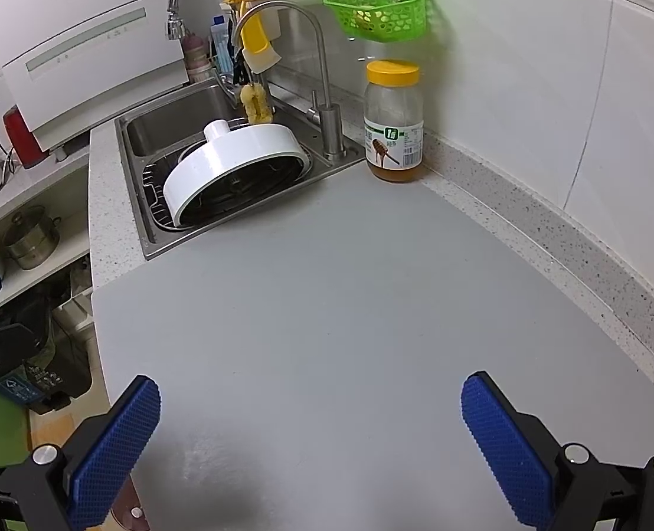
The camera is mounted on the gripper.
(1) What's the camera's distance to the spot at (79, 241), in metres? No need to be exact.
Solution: Approximately 1.20 metres.
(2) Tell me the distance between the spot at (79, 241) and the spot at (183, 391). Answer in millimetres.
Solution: Approximately 1225 millimetres.
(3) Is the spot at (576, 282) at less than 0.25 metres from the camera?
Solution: No.
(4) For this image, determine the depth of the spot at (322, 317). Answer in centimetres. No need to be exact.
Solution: Approximately 38 centimetres.
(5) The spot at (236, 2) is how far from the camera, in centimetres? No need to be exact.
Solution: Approximately 46 centimetres.
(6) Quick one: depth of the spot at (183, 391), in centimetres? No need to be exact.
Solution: Approximately 33 centimetres.
